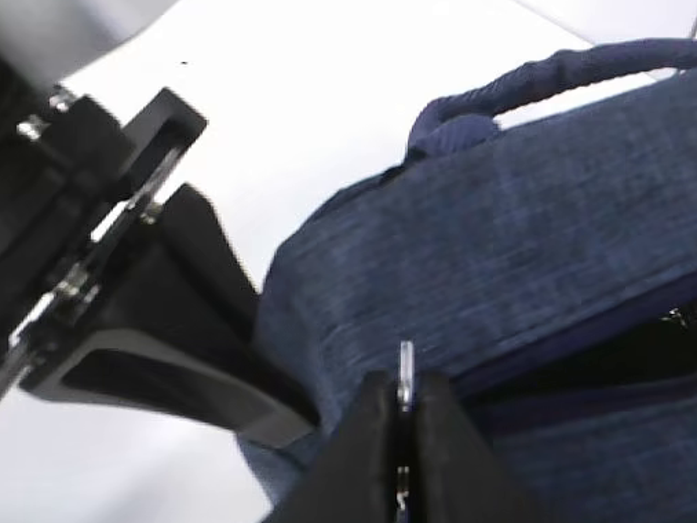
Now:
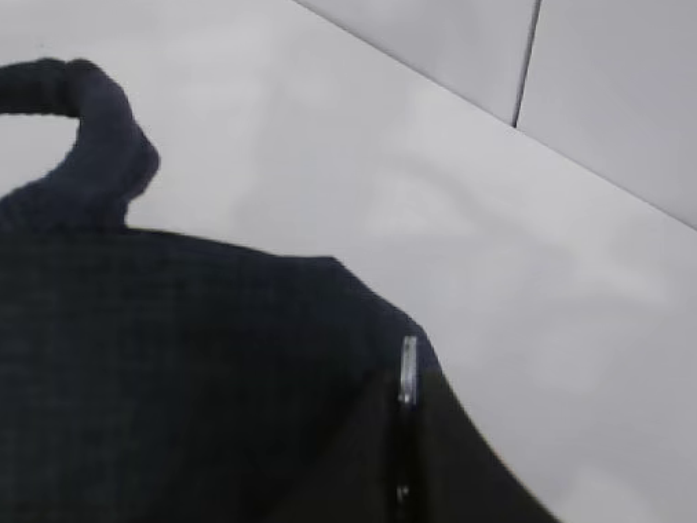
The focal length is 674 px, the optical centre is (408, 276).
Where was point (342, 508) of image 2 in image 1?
on the gripper
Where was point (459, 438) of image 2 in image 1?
on the gripper
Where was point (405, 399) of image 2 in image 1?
on the gripper
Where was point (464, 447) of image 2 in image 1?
on the gripper
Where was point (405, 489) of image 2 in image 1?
on the gripper
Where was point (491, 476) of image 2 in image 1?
on the gripper
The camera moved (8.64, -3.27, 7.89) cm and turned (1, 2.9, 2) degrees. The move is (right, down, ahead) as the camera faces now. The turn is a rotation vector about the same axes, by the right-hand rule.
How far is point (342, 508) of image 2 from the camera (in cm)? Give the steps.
In image 1: it moves with the camera, so can't triangulate
Depth ≈ 7.8 cm
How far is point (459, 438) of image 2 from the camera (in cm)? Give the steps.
In image 1: it moves with the camera, so can't triangulate
Depth ≈ 9.4 cm
